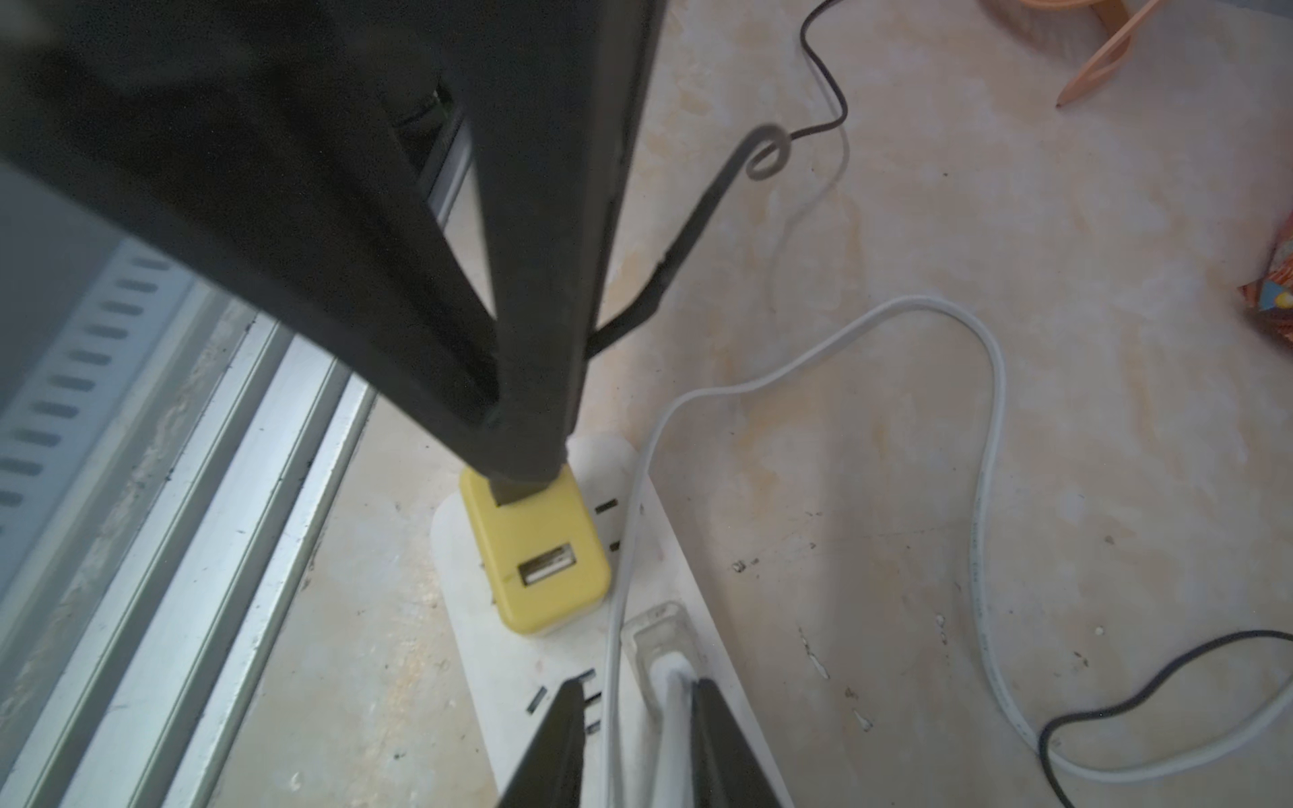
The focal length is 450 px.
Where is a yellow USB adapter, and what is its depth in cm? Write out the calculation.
Location: (535, 561)
Edge pixels: (481, 556), (592, 521)
Span in the image = √((592 − 481)² + (556 − 521)²) = 116 px
Real span ≈ 2.6 cm
Distance = focal length × real span ÷ span in the image = 450 × 2.6 ÷ 116 = 10.1 cm
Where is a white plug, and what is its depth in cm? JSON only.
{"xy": [660, 629], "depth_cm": 15.4}
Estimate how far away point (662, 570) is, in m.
0.163
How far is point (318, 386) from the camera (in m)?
0.185
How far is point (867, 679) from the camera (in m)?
0.163
